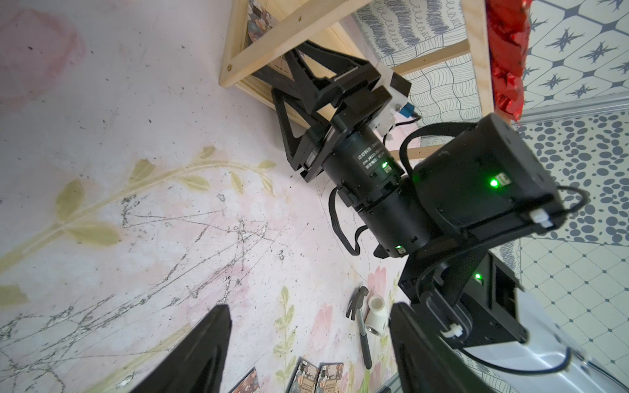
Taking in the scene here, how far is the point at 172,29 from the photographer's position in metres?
0.197

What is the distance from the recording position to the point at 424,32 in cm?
47.9

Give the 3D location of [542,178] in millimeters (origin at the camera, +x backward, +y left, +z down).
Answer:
(-131, -138, -7)

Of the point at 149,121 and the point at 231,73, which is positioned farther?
the point at 231,73

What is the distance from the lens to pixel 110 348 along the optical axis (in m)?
0.164

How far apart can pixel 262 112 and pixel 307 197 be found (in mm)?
127

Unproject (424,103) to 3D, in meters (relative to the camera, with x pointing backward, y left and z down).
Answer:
(-0.701, -0.362, -0.262)

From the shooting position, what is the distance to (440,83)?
607mm

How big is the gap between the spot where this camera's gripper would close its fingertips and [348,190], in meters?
0.119

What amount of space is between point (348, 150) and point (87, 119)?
0.193 m

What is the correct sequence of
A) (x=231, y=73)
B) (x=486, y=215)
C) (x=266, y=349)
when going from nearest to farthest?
(x=486, y=215), (x=231, y=73), (x=266, y=349)

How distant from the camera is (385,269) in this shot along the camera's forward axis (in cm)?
54.7

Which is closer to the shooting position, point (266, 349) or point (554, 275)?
point (266, 349)

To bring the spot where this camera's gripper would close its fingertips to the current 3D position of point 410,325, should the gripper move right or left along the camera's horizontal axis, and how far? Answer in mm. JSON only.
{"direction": "right", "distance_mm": 36}

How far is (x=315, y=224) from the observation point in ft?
1.132

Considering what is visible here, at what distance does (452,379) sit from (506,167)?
0.114 m

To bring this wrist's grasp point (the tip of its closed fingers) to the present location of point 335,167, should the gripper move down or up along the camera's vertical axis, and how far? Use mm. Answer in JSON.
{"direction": "up", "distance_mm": 71}

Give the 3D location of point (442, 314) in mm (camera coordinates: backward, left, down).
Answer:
(-171, -102, 89)

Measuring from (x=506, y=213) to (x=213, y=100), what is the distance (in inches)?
10.20

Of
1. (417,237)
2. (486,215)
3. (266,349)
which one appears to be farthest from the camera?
(266,349)

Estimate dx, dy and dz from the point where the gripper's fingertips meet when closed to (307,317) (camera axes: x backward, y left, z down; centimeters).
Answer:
(-23.6, 0.4, 12.6)

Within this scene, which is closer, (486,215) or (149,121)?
(486,215)

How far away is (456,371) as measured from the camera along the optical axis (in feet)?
0.198

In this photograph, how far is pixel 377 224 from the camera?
0.191m

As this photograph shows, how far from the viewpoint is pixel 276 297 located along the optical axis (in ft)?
0.934

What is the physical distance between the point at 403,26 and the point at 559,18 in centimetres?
27.4

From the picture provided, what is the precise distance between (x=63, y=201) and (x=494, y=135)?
0.899 ft
